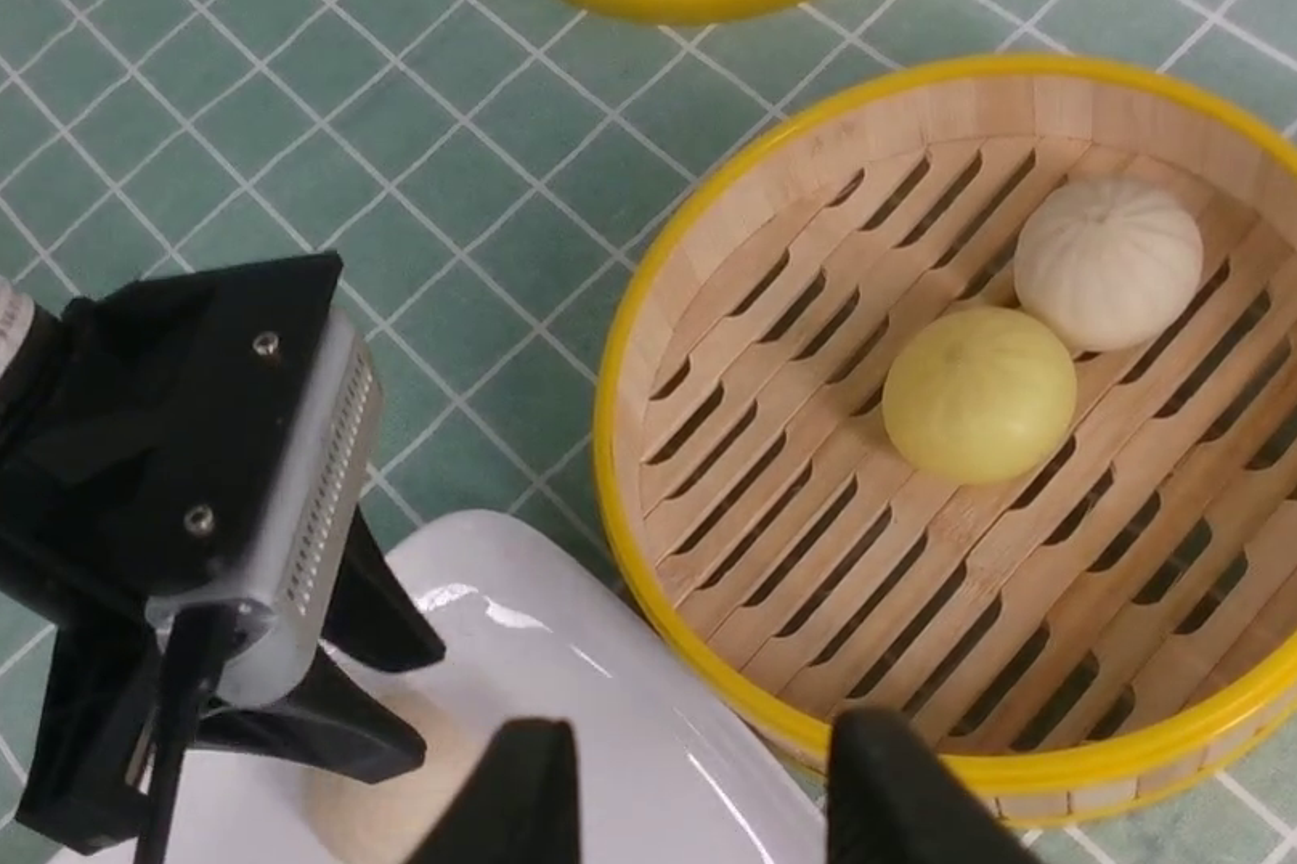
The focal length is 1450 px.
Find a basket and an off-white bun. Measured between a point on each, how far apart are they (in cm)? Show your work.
Basket: at (1095, 615), depth ≈ 41.0 cm
Off-white bun: at (1109, 254), depth ≈ 41.2 cm
Difference in the image plane ≈ 10.2 cm
Depth difference = 41.2 - 41.0 = 0.2 cm
Straight-line distance = sqrt(difference in the image plane^2 + depth difference^2) = sqrt(10.2^2 + 0.2^2) = 10.2 cm
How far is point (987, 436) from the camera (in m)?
0.406
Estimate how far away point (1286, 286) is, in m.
0.433
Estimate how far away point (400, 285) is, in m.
0.556
